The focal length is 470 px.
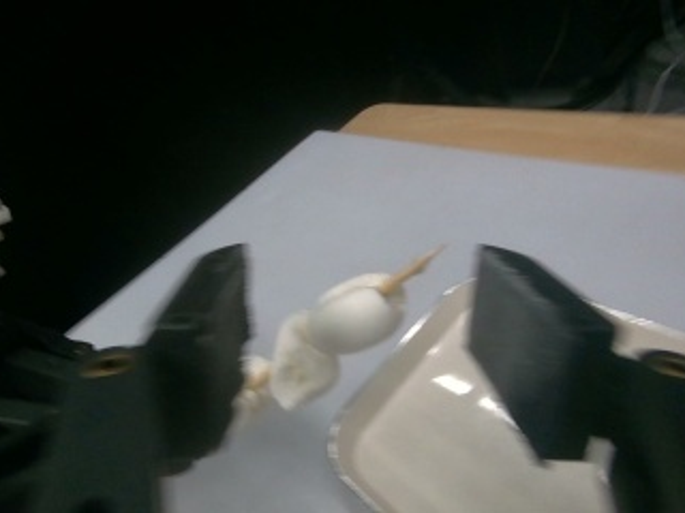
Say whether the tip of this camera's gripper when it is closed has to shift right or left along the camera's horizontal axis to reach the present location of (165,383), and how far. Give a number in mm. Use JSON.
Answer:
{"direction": "left", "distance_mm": 30}

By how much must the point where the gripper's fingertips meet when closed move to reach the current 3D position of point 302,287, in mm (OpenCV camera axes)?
(-35, 19, 266)

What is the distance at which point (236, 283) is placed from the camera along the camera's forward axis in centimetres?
9.3

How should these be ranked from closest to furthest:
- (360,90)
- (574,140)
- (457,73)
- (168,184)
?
(574,140), (168,184), (360,90), (457,73)

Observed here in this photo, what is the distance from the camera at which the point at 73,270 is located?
958 millimetres

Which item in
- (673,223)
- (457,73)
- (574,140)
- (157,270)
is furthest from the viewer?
(457,73)

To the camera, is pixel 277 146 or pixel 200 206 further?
pixel 277 146

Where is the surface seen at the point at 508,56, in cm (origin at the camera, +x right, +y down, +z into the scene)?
(48.3, -58.7, 138.8)

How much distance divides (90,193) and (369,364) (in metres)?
0.864

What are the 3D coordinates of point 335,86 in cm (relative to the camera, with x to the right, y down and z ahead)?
(-2.2, -46.2, 126.1)

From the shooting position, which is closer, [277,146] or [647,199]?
[647,199]

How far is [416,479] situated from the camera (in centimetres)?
23.3

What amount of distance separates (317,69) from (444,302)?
1.069 meters

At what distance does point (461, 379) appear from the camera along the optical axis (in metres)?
0.265

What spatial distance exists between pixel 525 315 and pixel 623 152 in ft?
1.213

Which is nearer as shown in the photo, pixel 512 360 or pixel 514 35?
pixel 512 360

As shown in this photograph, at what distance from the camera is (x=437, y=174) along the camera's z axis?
0.425 m

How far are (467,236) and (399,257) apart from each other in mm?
53

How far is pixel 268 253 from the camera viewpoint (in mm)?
434

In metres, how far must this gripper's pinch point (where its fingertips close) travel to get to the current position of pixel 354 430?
0.172

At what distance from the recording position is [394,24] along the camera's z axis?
4.496 feet

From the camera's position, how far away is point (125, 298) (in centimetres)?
48.0

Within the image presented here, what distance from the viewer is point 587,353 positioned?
0.229 feet

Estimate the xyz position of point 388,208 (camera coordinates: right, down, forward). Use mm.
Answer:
(40, -43, 415)

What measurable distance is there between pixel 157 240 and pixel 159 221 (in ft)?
0.148

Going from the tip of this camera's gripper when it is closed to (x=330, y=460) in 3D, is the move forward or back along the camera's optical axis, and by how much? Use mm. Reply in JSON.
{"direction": "forward", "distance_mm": 147}

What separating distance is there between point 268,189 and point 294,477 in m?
0.344
